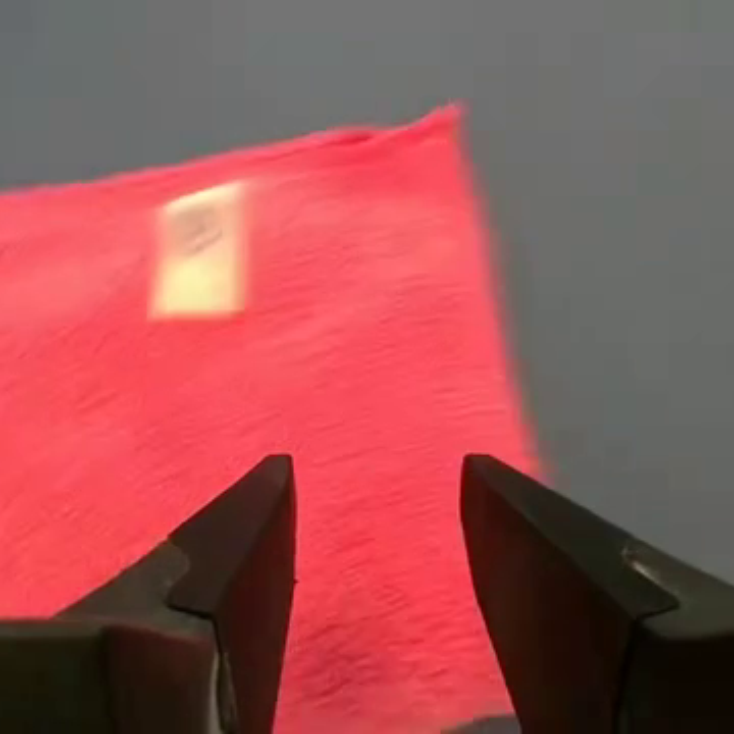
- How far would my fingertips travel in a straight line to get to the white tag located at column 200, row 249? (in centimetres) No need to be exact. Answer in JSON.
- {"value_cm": 10}
